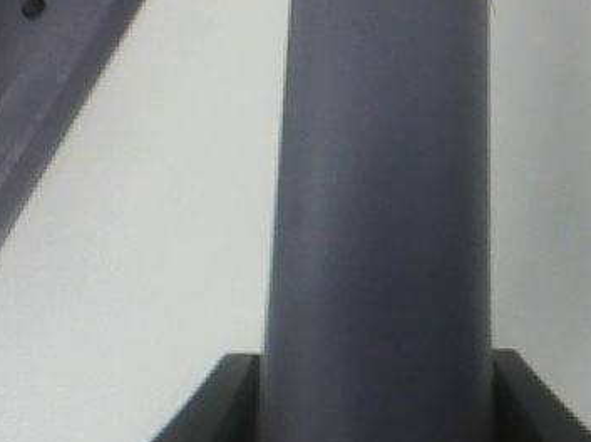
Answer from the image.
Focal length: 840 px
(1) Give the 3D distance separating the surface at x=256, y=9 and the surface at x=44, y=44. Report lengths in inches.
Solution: 3.8 inches
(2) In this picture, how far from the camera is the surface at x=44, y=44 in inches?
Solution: 14.9 inches
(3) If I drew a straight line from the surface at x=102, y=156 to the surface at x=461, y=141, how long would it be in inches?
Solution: 11.4 inches
